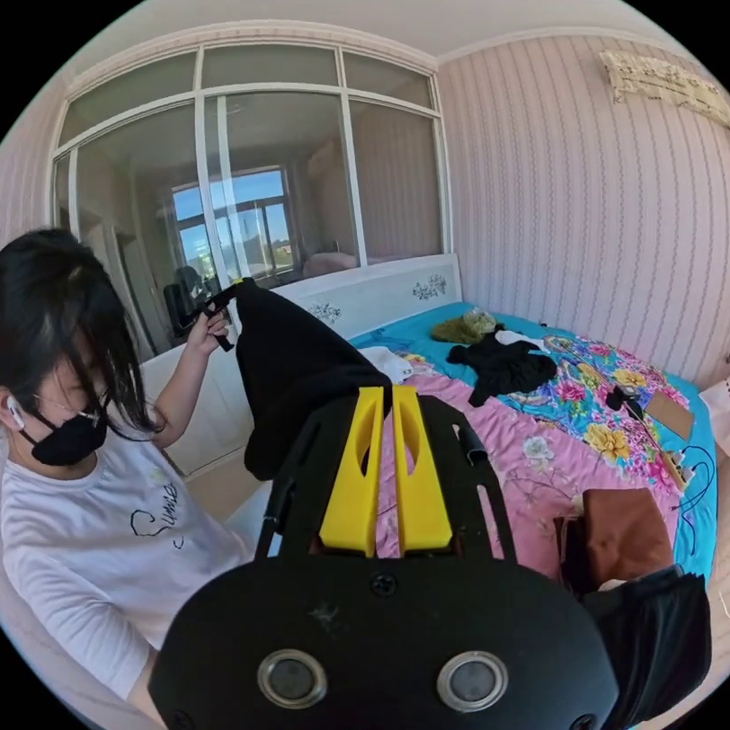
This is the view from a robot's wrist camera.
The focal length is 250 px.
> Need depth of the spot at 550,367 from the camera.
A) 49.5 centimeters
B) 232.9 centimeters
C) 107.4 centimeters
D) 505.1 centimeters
C)
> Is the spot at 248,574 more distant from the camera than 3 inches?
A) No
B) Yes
A)
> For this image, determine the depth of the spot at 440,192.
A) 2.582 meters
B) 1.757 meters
B)
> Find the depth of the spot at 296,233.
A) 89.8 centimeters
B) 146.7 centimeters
B)
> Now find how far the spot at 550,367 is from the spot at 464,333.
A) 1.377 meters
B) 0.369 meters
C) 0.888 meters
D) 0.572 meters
D)
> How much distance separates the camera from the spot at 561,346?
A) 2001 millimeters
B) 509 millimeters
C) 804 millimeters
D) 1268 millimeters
D)
